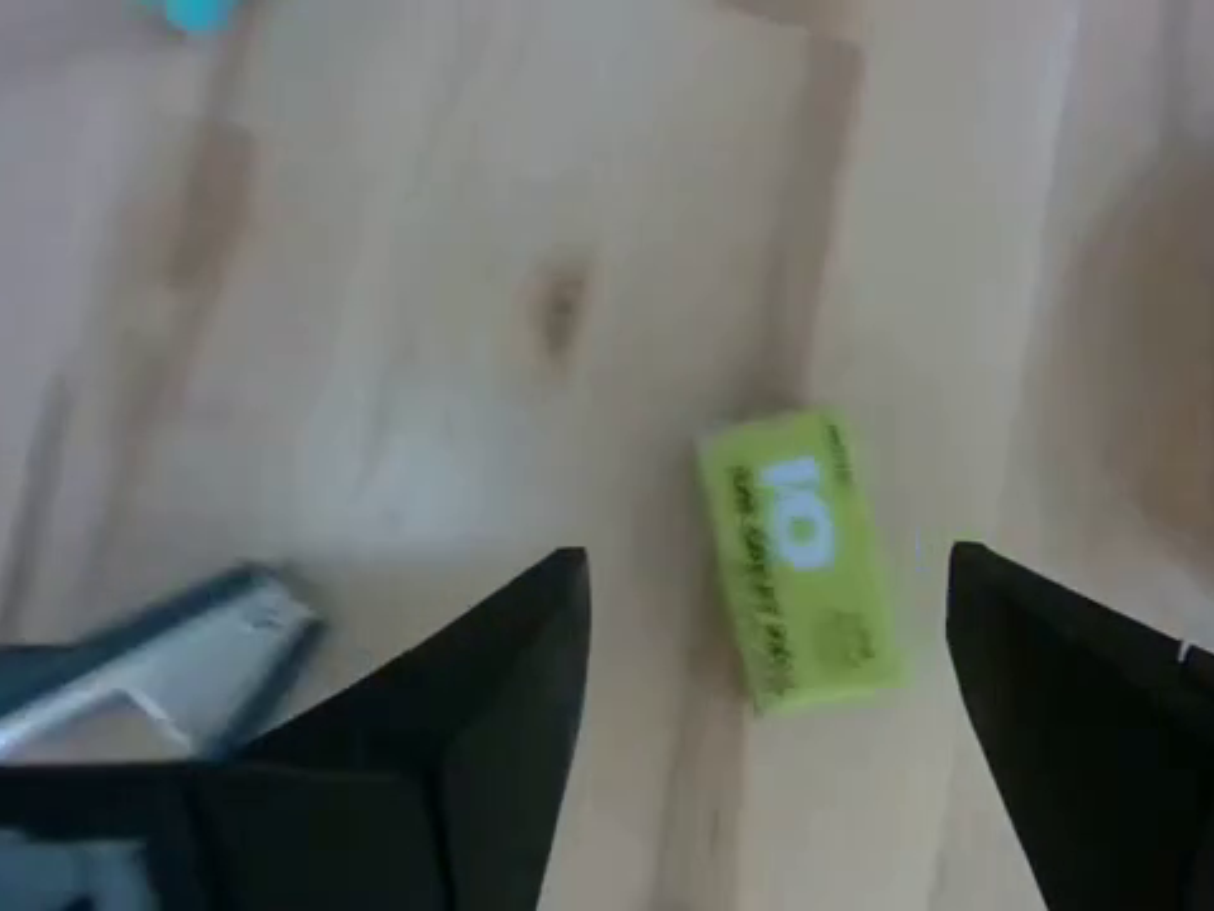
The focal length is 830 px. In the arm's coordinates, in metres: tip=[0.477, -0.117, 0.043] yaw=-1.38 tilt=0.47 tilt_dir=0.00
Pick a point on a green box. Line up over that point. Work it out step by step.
Green box: pixel (797, 593)
Going straight down, the gripper lands at: (752, 580)
Error right in the picture ≈ 0.008 m
Error up in the picture ≈ -0.002 m
Picture right, in the arm's axes = (cos(yaw), sin(yaw)) = (cos(-1.38), sin(-1.38)) = (0.190, -0.982)
Picture up, in the arm's axes = (-sin(yaw), cos(yaw)) = (0.982, 0.190)
Move = error right · picture right + error up · picture up = 0.008 · (0.190, -0.982) + (-0.002) · (0.982, 0.190) = (0.000, -0.008) m
New position = tip + move = (0.477, -0.117) + (0.000, -0.008) = (0.477, -0.125) m
Distance to move = √(0.000² + (-0.008)²) = 0.008 m
Already lined up (within 0.02 m)? 0.008 < 0.02, so yes
